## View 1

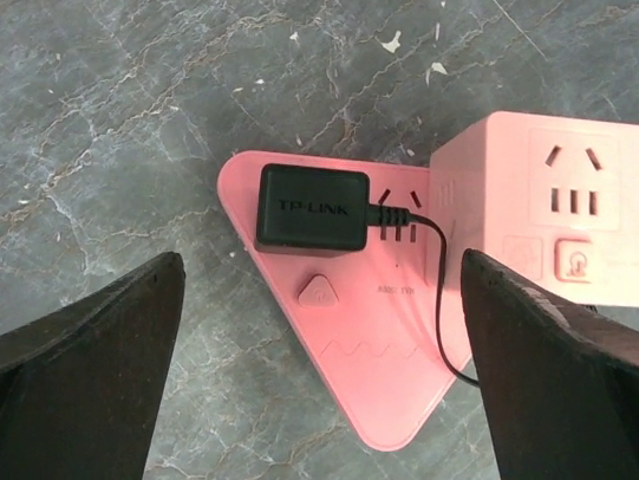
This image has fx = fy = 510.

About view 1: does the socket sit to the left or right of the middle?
right
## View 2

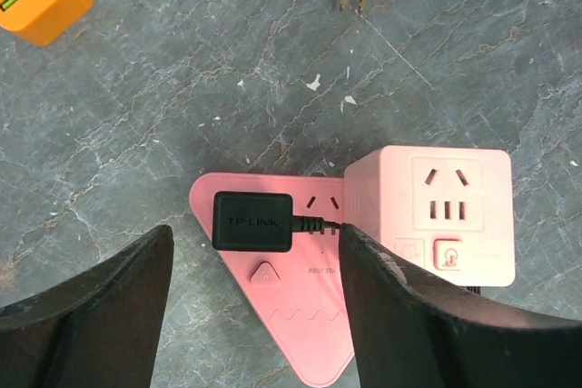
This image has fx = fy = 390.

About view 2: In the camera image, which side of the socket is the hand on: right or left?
left
